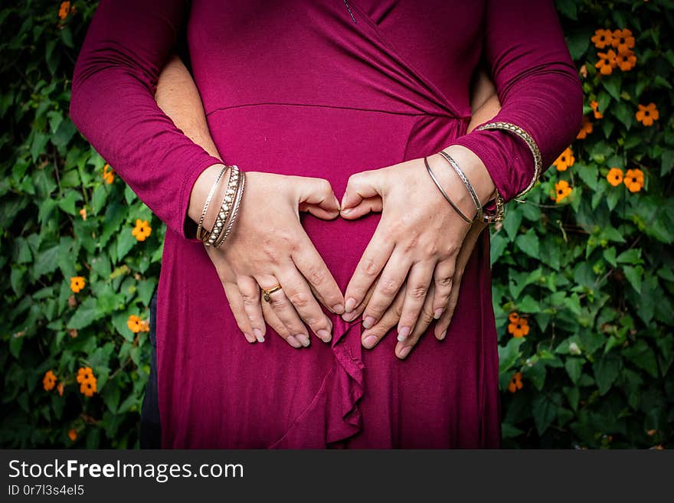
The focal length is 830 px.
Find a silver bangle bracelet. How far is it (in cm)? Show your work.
Location: (529, 145)
Opposite edges: (503, 122), (538, 179)
Apparent size = sqrt((538 - 503)^2 + (179 - 122)^2) = 67 px
True size ≈ 6.0 cm
Depth = focal length * true size / apparent size = 830 * 6.0 / 67 = 74.3 cm
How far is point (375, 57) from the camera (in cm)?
77.1
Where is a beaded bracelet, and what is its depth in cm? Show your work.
Location: (224, 207)
Opposite edges: (209, 246), (237, 166)
Apparent size = sqrt((237 - 209)^2 + (246 - 166)^2) = 85 px
True size ≈ 7.3 cm
Depth = focal length * true size / apparent size = 830 * 7.3 / 85 = 71.3 cm
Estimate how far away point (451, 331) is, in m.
0.790
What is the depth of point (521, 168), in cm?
74.9
